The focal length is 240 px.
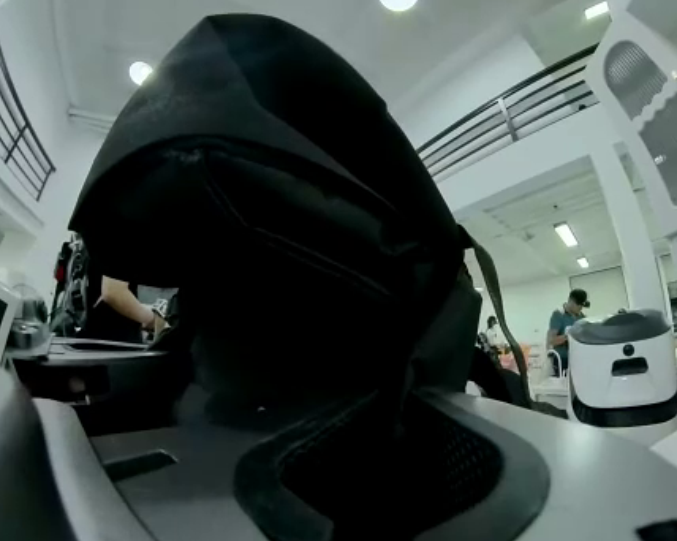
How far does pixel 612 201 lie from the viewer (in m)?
0.98

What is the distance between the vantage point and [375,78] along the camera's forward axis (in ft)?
11.66

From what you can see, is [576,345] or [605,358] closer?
[605,358]

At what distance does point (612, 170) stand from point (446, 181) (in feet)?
5.62

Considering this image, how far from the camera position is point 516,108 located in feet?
6.17

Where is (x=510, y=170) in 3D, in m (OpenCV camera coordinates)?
(1.592, -0.992, 1.783)

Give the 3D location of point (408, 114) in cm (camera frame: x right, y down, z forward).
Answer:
(110.9, -277.8, 363.4)

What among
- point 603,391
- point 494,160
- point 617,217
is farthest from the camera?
point 494,160

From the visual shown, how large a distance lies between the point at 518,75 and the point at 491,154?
1412 mm

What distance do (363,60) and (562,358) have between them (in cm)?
519.5

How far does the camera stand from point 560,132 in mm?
1323

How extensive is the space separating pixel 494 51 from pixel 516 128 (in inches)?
70.44

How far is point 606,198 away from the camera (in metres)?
1.03

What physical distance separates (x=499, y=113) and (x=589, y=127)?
115.4 cm

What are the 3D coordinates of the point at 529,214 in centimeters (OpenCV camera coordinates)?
(255.2, -79.0, 252.4)

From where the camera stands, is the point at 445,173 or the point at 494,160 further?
the point at 445,173

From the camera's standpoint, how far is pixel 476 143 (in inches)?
91.20

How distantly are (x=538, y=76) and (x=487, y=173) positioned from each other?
1.44 metres

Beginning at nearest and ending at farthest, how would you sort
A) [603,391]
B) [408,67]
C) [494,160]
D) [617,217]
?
1. [603,391]
2. [617,217]
3. [494,160]
4. [408,67]

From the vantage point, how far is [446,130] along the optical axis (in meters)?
2.70

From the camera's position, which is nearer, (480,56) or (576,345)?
(576,345)

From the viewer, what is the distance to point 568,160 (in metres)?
1.28

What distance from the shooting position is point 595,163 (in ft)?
3.55
